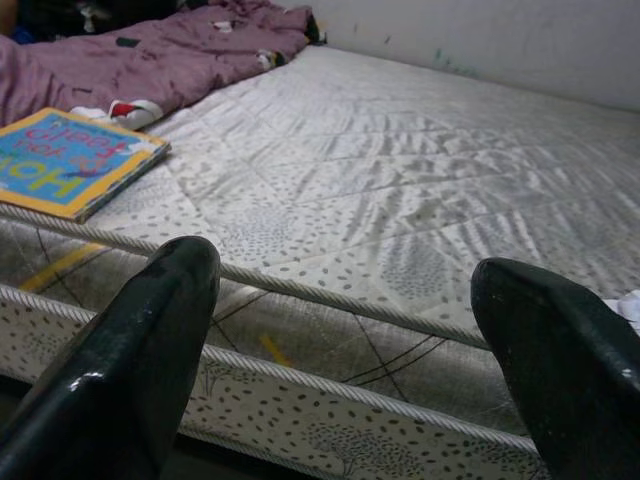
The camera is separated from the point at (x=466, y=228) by 18.6 inches.
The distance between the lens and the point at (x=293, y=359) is 13.3 inches.
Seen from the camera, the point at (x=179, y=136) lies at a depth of 22.6 inches.
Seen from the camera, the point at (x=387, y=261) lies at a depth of 15.5 inches.
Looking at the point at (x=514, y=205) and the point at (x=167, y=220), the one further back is the point at (x=514, y=205).
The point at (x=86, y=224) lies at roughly 14.6 inches from the camera.
